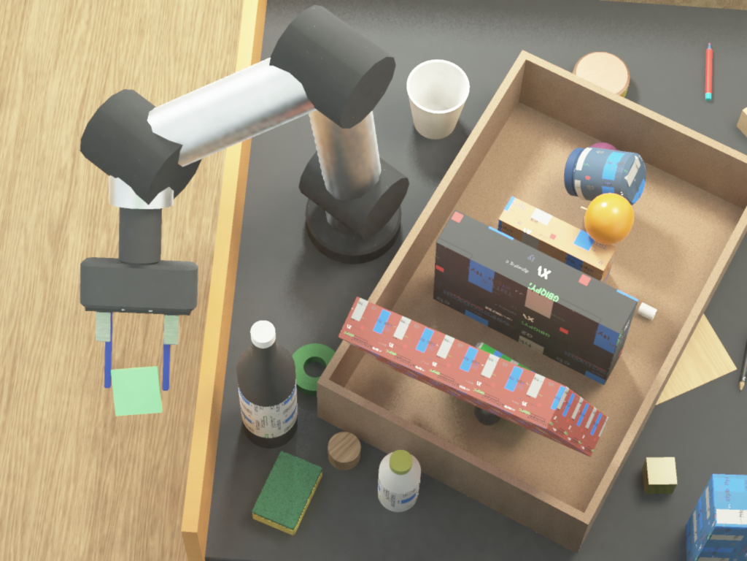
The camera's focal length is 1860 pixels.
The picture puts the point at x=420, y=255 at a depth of 2.6m.
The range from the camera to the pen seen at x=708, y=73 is 2.8m.
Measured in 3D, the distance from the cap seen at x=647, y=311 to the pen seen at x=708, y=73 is 0.4m.
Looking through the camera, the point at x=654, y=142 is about 2.7m away.
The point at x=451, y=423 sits 2.6m from the camera.
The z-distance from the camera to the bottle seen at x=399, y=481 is 2.4m.
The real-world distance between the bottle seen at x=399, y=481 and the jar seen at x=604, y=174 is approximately 0.5m.
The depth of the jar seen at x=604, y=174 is 2.6m.
